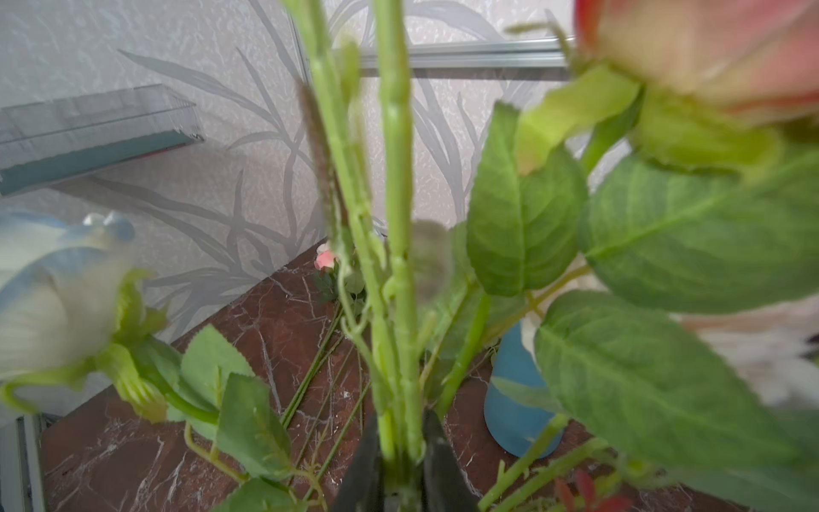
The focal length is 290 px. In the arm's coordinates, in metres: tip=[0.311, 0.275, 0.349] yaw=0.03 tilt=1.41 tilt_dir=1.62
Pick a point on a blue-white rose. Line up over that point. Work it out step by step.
Blue-white rose: pixel (64, 265)
Where the gripper would land: (395, 422)
Error right in the picture: about -0.105 m
Error up in the picture: about 0.030 m
Picture right, in the arm's axes = (cos(yaw), sin(yaw)) = (cos(0.03), sin(0.03)) = (1.000, 0.030)
Picture up, in the arm's axes = (-sin(yaw), cos(yaw)) = (-0.030, 1.000)
Move = error right * picture right + error up * picture up = -0.105 * (1.000, 0.030) + 0.030 * (-0.030, 1.000) = (-0.106, 0.027) m
New position = tip + move = (0.311, 0.275) + (-0.106, 0.027) = (0.205, 0.302) m
Distance to move = sqrt((-0.106)^2 + 0.027^2) = 0.109 m
Lined up to begin with (within 0.02 m)? 0.109 >= 0.02, so no
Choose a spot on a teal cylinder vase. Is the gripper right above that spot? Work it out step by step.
Teal cylinder vase: pixel (518, 434)
Where the gripper would land: (395, 422)
Error right in the picture: about 0.116 m
Error up in the picture: about 0.116 m, ignoring height (the point only appears below the landing spot because of the viewpoint)
Picture right, in the arm's axes = (cos(yaw), sin(yaw)) = (cos(0.03), sin(0.03)) = (1.000, 0.030)
Picture up, in the arm's axes = (-sin(yaw), cos(yaw)) = (-0.030, 1.000)
Move = error right * picture right + error up * picture up = 0.116 * (1.000, 0.030) + 0.116 * (-0.030, 1.000) = (0.113, 0.119) m
New position = tip + move = (0.311, 0.275) + (0.113, 0.119) = (0.424, 0.394) m
Distance to move = sqrt(0.113^2 + 0.119^2) = 0.164 m
Lined up (within 0.02 m)? 0.164 >= 0.02, so no
